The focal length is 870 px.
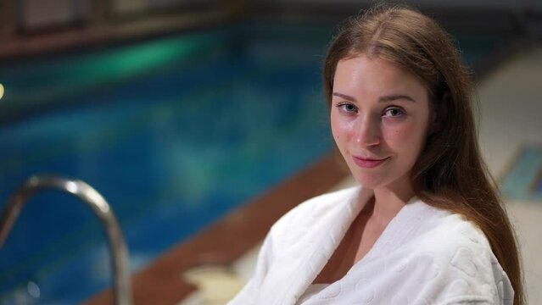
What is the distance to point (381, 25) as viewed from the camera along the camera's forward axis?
126cm

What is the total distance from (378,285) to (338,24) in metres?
0.55

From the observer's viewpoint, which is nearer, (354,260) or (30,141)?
(354,260)

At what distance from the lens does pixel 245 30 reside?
12625 mm

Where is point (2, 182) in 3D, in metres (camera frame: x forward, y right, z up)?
(5.27, -1.63, -0.18)

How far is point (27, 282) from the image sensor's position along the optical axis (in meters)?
4.01

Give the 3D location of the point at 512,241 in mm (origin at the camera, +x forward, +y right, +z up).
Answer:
(1253, 350, -129)

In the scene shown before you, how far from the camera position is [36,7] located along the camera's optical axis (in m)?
9.51

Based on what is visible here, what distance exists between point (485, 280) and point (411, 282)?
3.7 inches

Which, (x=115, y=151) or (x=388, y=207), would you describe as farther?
(x=115, y=151)

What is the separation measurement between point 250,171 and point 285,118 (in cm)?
171

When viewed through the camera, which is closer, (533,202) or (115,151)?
(533,202)

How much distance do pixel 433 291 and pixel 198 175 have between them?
4596 millimetres

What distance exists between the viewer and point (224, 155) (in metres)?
6.20

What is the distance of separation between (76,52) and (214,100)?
210 cm

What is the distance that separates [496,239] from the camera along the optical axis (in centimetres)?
122

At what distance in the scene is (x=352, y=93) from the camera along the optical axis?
1.23 m

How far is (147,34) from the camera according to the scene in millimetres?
10828

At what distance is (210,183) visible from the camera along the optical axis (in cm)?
550

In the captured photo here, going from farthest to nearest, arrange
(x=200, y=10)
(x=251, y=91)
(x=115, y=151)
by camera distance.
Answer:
(x=200, y=10) → (x=251, y=91) → (x=115, y=151)

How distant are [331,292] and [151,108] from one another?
6658 mm

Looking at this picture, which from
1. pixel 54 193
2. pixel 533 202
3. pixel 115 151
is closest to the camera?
pixel 533 202

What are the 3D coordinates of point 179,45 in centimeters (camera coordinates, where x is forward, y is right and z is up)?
(1084, -115, 134)
